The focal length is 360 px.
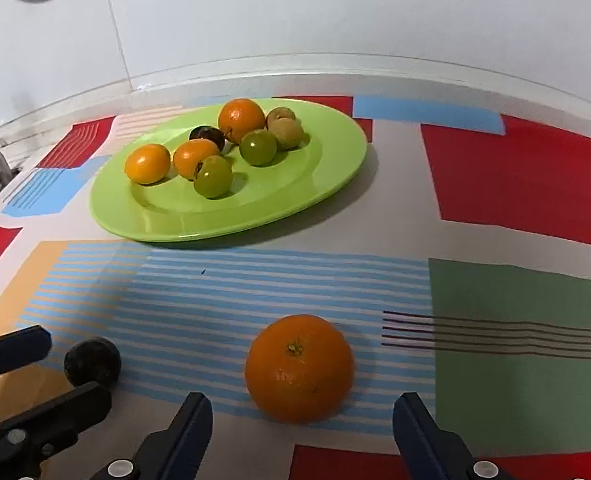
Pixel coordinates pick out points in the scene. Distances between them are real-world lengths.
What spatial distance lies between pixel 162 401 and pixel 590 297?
24.5cm

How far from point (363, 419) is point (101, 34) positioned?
1.611ft

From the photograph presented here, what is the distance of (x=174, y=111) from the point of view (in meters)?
0.379

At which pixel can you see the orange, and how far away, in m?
(299,367), 0.113 m

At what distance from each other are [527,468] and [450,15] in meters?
0.378

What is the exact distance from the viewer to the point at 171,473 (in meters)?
0.066

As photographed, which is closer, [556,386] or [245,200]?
[556,386]

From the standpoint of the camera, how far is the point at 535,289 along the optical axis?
16.8 centimetres

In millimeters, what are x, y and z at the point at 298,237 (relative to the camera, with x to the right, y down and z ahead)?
(2, -1, 212)

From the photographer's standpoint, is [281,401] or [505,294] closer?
[281,401]

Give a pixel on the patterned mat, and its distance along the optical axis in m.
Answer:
[528,182], 0.248 m

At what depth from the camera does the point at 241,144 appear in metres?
0.266

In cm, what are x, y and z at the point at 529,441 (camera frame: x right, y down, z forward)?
(10.0, 8.0, 10.7)

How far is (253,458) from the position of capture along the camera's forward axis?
0.118 m

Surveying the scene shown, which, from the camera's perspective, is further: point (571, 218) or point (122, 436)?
point (571, 218)

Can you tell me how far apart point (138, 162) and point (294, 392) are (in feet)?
0.731

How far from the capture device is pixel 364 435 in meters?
0.121

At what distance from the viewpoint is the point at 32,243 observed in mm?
247

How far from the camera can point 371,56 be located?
337 millimetres
